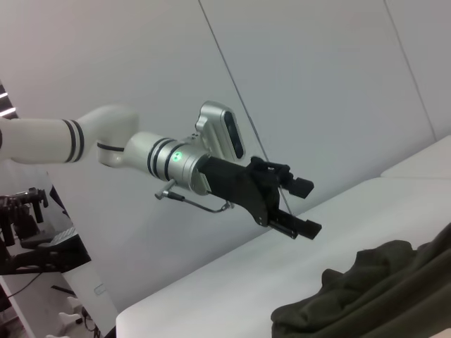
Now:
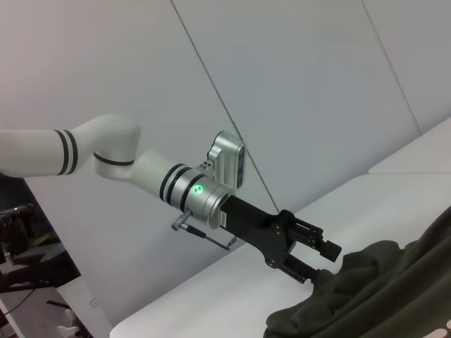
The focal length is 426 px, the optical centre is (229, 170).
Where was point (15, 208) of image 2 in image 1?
[26, 193]
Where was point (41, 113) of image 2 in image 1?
[61, 96]
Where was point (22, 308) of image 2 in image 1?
[27, 292]
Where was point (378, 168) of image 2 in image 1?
[392, 171]
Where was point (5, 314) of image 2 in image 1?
[9, 297]
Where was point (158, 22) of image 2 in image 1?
[181, 14]
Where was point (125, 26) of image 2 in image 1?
[148, 15]
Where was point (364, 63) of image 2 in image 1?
[384, 65]
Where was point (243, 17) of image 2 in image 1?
[265, 13]
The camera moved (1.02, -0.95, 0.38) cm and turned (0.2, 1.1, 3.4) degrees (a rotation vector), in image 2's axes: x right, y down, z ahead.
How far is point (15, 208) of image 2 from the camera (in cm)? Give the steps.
Same point in image 1: (26, 193)
Lens distortion: small
Corrected for the turn = (26, 193) rotated by (-0.2, -1.1, -3.4) degrees = (18, 207)
Parallax in x = 18 - 15 = 3 px, too small to triangulate
Estimated depth ≈ 218.5 cm
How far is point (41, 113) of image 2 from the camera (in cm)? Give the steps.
Same point in image 1: (61, 96)
Lens distortion: small
Corrected for the turn = (61, 96) rotated by (-0.2, -1.1, -3.4) degrees = (47, 107)
Parallax in x = 47 - 41 = 6 px, too small to triangulate
Estimated depth ≈ 77.2 cm
